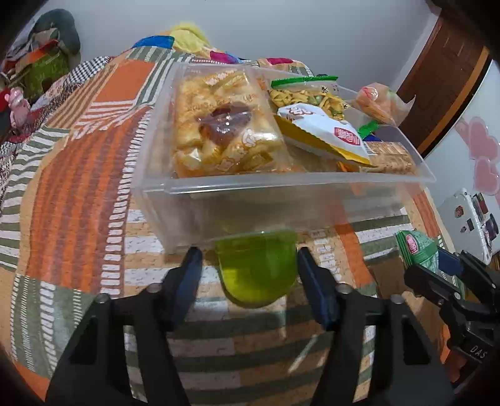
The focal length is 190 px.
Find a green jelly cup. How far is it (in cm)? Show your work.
Location: (257, 265)
Edge pixels: (221, 274), (296, 263)
Size in the image = √((296 − 221)² + (274 − 263)²) = 76 px
Real size ≈ 4.3 cm
Distance = focal length × real size ÷ size in the image = 190 × 4.3 ÷ 76 = 10.8 cm
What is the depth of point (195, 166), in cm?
7.3
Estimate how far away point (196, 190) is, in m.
0.069
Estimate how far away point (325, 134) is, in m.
0.094
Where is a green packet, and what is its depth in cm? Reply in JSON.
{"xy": [412, 250], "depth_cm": 9.7}
